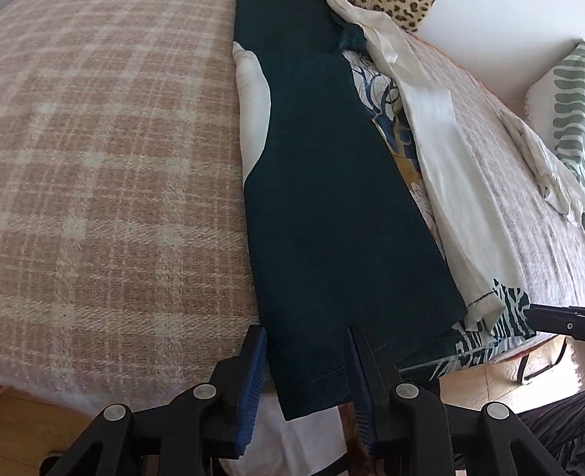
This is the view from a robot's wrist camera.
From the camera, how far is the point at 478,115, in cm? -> 40.4 centimetres
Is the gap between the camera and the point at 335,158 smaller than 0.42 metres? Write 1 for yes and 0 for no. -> 1
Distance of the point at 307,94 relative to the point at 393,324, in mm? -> 171 millimetres
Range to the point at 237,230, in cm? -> 14.7 centimetres
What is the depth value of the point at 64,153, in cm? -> 12.7 centimetres
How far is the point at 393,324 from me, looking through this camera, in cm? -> 15.2 centimetres
